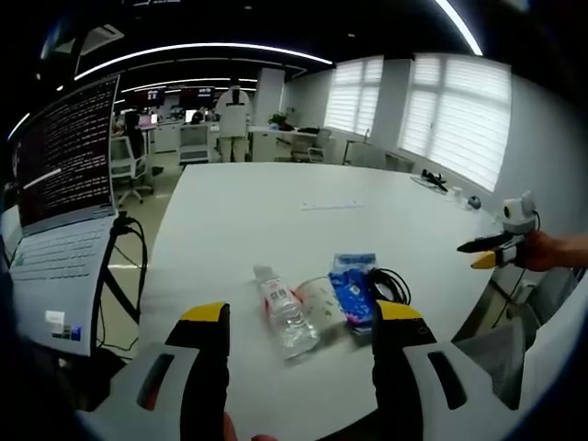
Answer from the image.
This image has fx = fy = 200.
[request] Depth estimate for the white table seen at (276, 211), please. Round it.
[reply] 24 in
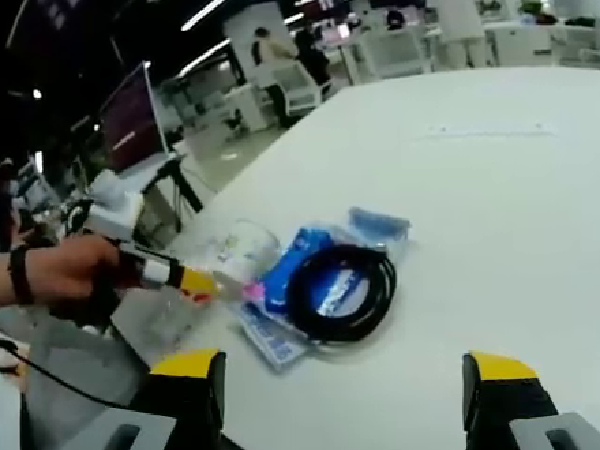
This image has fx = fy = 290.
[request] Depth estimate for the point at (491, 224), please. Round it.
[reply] 11 in
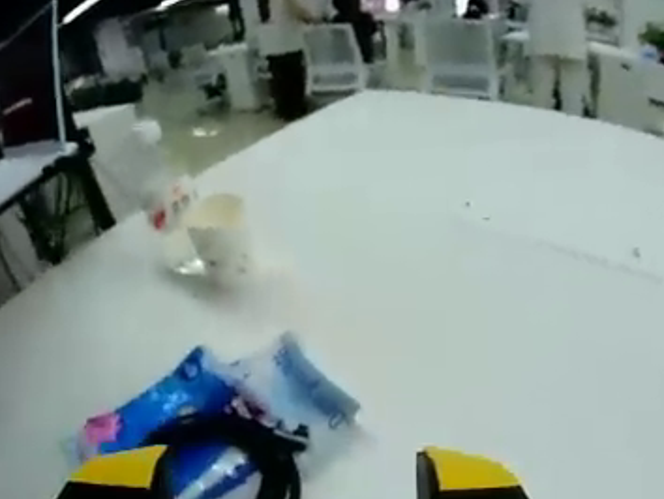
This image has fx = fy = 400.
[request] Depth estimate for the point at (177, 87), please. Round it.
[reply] 167 in
